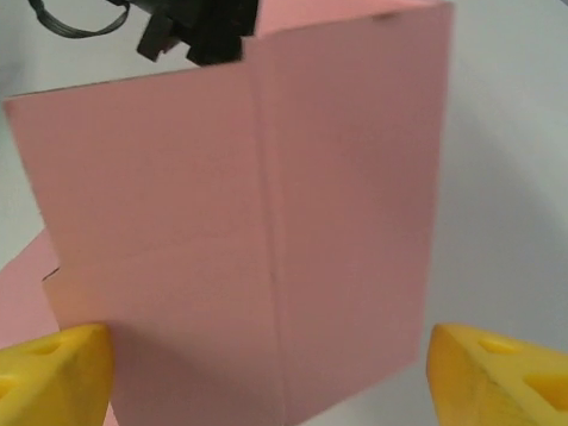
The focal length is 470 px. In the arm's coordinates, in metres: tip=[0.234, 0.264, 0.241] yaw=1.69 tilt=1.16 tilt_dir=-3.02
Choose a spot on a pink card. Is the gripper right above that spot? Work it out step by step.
Pink card: at (248, 250)
Where the gripper would land: (274, 378)
Error right in the image ≈ -0.005 m
Error up in the image ≈ 0.016 m
Image right, in the arm's axes = (cos(yaw), sin(yaw)) = (cos(1.69), sin(1.69)) = (-0.119, 0.993)
Image up, in the arm's axes = (-sin(yaw), cos(yaw)) = (-0.993, -0.119)
Move = error right · image right + error up · image up = -0.005 · (-0.119, 0.993) + 0.016 · (-0.993, -0.119) = (-0.015, -0.007) m
Target = tip + move = (0.234, 0.264) + (-0.015, -0.007) = (0.219, 0.257) m
Length of the move = √((-0.015)² + (-0.007)²) = 0.017 m
Lined up (within 0.02 m)? 0.017 < 0.02, so yes
